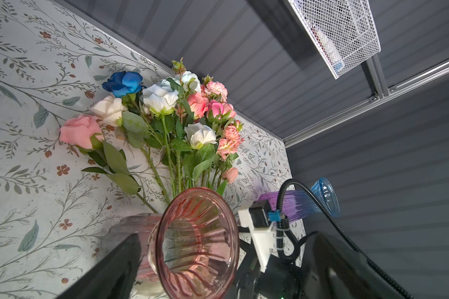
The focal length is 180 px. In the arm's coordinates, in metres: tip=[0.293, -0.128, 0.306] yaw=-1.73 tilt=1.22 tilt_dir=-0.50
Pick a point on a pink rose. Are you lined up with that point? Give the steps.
Pink rose: pixel (79, 128)
Spot straight below the gripper: (95, 267)
Offset right in the picture ≈ -0.096 m
Offset up in the picture ≈ 0.169 m
Picture right, in the arm's axes = (cos(yaw), sin(yaw)) = (cos(-1.73), sin(-1.73)) = (-0.159, -0.987)
Picture up, in the arm's axes = (-sin(yaw), cos(yaw)) = (0.987, -0.159)
Move = offset right × picture right + offset up × picture up = -0.096 × (-0.159, -0.987) + 0.169 × (0.987, -0.159) = (0.182, 0.068) m
Target = tip + move = (0.293, -0.128) + (0.182, 0.068) = (0.475, -0.060) m
Distance to move = √(0.182² + 0.068²) = 0.194 m
Lined up (within 0.02 m)? 0.194 ≥ 0.02, so no
